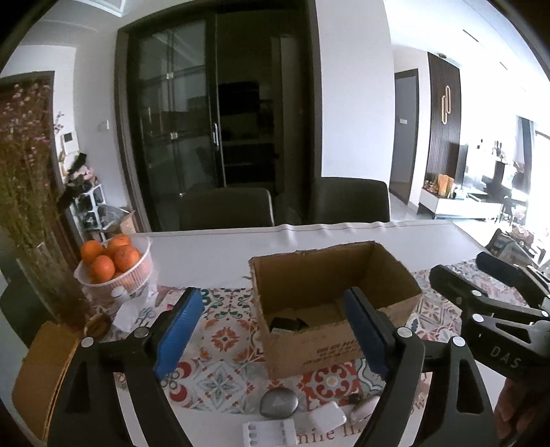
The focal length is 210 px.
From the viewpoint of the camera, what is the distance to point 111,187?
1.422 meters

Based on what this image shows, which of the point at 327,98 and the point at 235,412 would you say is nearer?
the point at 235,412

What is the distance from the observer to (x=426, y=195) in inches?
86.18

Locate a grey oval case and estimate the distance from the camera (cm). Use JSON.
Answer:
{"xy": [277, 403], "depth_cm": 23.0}

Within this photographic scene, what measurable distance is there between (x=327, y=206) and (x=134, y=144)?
5.215 feet

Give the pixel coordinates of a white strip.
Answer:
(268, 434)

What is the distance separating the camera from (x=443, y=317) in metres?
0.341

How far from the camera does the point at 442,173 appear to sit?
2.185m

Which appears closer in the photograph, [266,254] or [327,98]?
[266,254]

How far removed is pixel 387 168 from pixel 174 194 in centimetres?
177.6

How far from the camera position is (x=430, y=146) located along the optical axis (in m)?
2.017

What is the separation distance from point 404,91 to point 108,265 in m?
3.972

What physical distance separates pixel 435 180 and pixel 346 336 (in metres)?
2.985

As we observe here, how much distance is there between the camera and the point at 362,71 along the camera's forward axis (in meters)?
1.080

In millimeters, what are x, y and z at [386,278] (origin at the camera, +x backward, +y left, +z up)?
(-336, -204, -80)

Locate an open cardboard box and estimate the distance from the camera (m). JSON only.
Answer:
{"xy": [343, 343], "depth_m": 0.248}

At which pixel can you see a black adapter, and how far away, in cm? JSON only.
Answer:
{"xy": [287, 323], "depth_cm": 34.4}

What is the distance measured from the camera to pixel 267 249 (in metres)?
0.623

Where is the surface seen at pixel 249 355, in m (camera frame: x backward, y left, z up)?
(-0.332, 0.042, -0.217)

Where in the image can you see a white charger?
(327, 418)

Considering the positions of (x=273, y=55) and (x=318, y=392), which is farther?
(x=273, y=55)

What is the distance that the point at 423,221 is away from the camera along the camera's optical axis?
74.4 cm
